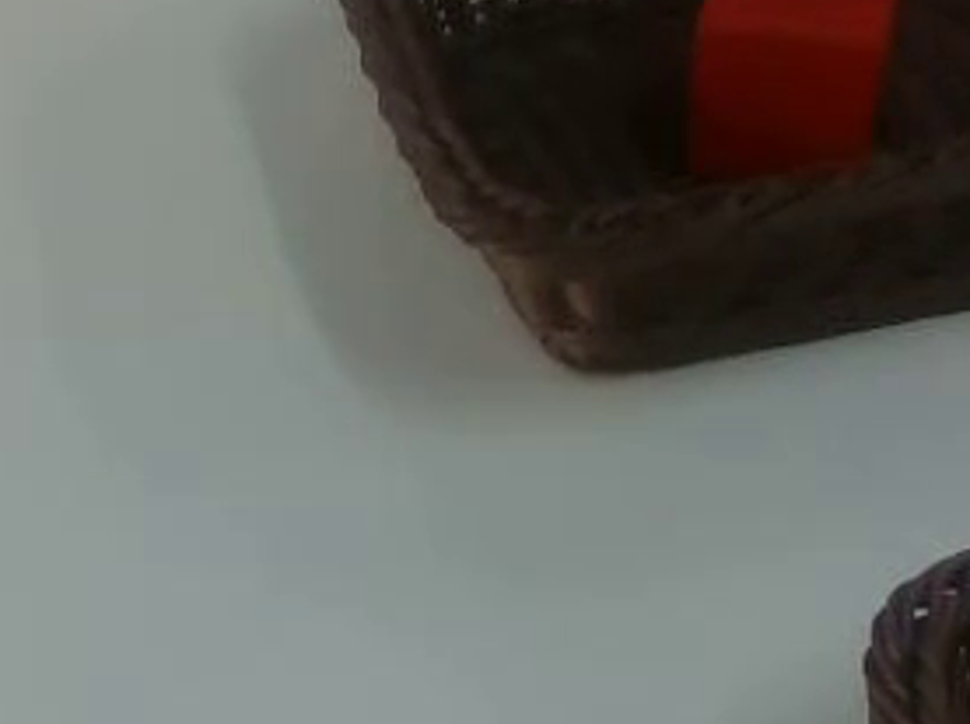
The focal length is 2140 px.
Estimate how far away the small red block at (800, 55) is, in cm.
55.2
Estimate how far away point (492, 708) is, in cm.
50.7
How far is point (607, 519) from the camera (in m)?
0.55
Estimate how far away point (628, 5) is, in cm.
65.6
